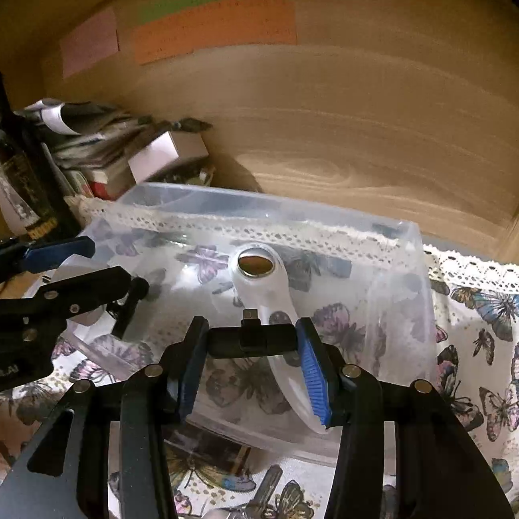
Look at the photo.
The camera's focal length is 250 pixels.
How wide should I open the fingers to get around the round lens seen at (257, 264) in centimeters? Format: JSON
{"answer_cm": 2.6}

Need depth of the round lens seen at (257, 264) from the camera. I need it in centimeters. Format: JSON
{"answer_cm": 18.3}

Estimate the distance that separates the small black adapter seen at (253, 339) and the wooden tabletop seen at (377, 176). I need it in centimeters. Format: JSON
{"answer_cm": 24.3}

